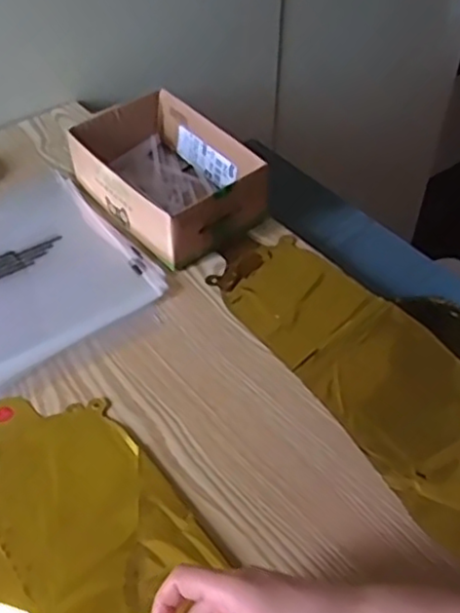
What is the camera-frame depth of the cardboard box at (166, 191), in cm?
69.5
